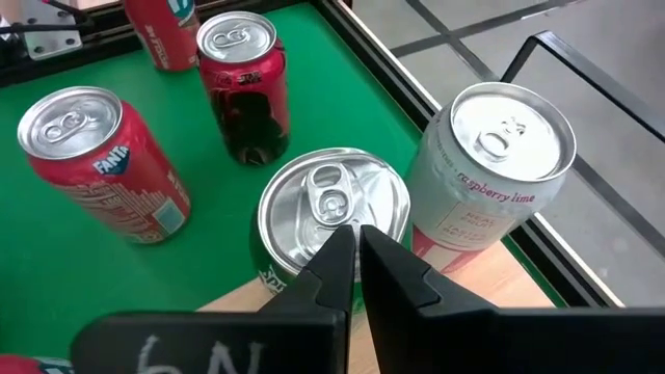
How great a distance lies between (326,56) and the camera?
0.408 metres

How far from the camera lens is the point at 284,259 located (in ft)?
0.371

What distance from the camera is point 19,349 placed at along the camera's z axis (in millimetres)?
240

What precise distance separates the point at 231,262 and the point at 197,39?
6.68 inches

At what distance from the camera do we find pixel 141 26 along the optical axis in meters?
0.325

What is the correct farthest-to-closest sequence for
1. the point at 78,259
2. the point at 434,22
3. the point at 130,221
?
the point at 434,22, the point at 78,259, the point at 130,221

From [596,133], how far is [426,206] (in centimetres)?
178.8

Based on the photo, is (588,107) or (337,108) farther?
(588,107)

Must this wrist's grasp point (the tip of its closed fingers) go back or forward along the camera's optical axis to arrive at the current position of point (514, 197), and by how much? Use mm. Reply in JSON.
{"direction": "forward", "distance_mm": 30}

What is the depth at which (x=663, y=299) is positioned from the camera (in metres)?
1.136

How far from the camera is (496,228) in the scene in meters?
0.158

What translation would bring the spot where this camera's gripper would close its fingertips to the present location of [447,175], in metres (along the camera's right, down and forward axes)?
(0.041, -0.024, 0.039)

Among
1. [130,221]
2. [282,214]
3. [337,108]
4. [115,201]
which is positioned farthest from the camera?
[337,108]

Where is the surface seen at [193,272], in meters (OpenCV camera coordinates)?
(-0.110, 0.070, 0.272)

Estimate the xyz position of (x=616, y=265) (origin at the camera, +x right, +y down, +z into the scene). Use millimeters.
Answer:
(1020, 281, 1190)

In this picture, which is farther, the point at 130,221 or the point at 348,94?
the point at 348,94

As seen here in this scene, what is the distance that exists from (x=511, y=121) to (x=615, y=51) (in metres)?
2.333

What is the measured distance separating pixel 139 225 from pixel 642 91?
7.432 ft

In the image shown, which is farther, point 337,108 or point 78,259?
point 337,108

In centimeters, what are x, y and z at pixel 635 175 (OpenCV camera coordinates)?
(128.1, -4.8, 140.3)

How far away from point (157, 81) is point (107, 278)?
0.714 feet

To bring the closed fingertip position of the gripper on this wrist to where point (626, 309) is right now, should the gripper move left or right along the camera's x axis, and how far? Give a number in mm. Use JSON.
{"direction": "right", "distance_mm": 22}

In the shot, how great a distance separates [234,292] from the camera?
22.2cm

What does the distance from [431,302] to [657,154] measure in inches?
78.74

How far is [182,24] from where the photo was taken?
33.6 cm

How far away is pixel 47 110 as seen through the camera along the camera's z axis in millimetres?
195

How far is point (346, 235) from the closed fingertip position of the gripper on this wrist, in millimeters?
16
